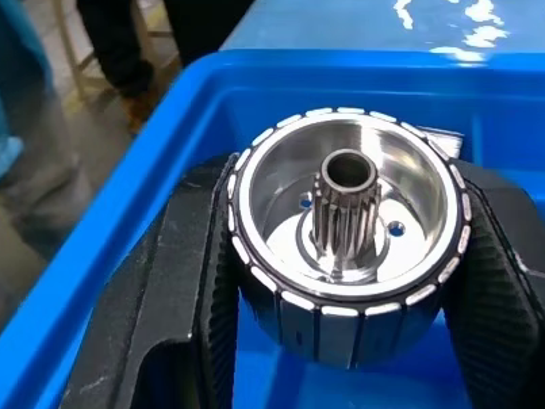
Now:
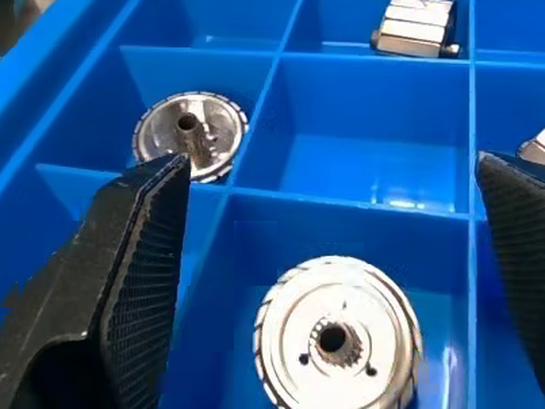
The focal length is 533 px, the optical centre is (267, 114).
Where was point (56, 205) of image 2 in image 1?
hidden
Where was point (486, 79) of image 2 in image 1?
hidden
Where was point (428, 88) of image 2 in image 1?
hidden
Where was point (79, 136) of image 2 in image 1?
hidden
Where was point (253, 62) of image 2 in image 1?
hidden
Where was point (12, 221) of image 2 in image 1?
hidden
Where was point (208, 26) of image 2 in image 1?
hidden
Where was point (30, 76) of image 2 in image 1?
[125, 205]
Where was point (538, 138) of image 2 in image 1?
hidden
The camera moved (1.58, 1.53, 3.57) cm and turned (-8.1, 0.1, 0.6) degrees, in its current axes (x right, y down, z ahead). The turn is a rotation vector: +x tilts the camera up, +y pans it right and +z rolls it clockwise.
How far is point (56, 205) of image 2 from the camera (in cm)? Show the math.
Match in image 1: hidden, so can't triangulate
Estimated depth ≈ 14.2 cm
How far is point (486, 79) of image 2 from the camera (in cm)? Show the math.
Match in image 1: hidden, so can't triangulate
Estimated depth ≈ 14.5 cm
